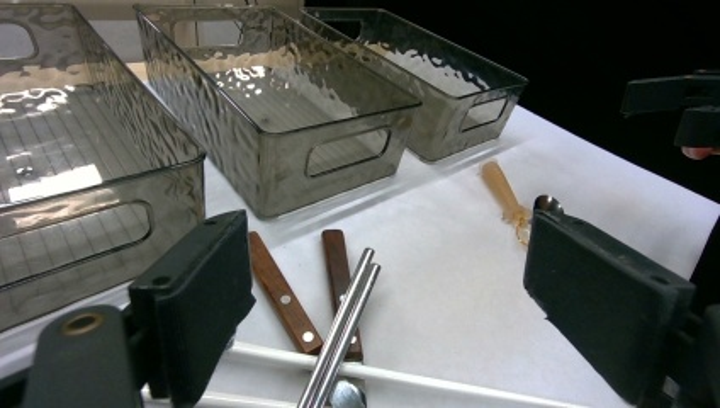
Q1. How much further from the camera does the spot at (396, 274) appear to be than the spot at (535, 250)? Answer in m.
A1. 0.170 m

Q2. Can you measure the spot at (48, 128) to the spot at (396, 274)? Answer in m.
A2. 0.307 m

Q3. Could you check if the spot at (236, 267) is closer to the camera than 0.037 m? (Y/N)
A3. N

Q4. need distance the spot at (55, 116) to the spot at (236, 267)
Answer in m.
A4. 0.338 m

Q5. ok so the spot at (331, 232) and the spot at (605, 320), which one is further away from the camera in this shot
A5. The spot at (331, 232)

